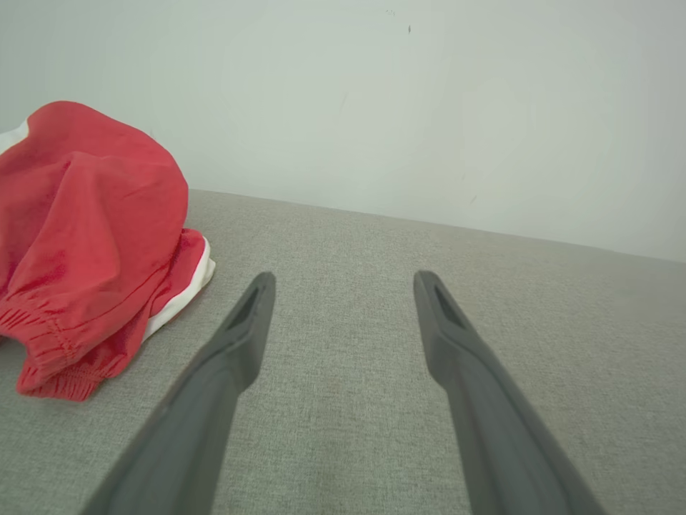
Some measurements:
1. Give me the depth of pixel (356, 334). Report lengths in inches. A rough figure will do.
Somewhere near 10 in.
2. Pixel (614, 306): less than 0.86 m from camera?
Yes
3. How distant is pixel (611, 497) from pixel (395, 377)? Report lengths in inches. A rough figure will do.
I'd say 6 in.
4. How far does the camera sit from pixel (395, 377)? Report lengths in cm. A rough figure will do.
Maybe 24 cm.
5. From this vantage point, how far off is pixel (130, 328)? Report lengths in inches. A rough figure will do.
Maybe 8 in.
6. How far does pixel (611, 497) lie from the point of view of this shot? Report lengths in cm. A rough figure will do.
Close to 19 cm.
